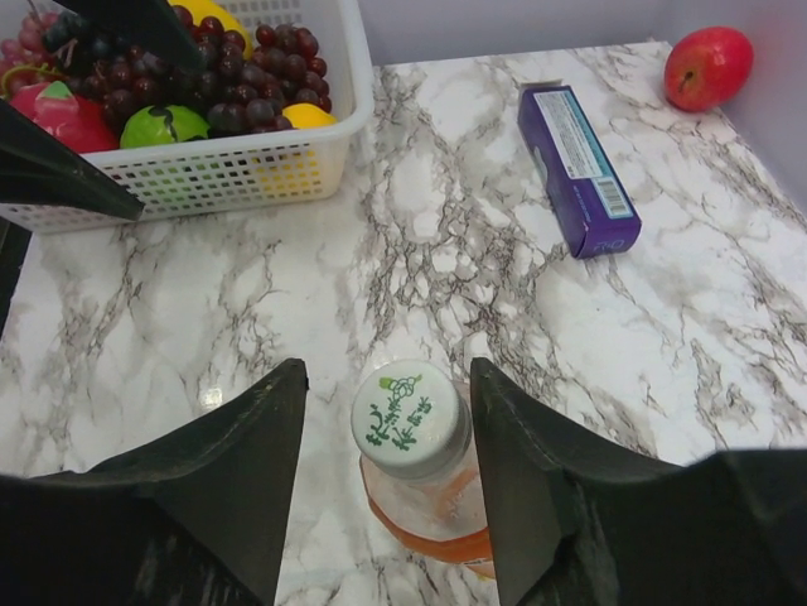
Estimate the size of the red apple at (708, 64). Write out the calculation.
Real size ≈ 7.7 cm
Opposite edges: (708, 28), (708, 109)
Size in pixels = 109 - 28 = 81 px
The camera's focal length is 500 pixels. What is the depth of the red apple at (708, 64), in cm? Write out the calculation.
Depth = focal length * real size / size in pixels = 500 * 7.7 / 81 = 47.5 cm
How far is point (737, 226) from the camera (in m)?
0.452
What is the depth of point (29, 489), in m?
0.042
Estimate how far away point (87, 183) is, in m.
0.195
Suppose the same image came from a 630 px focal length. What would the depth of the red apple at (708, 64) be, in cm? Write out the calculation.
Depth = focal length * real size / size in pixels = 630 * 7.7 / 81 = 59.9 cm
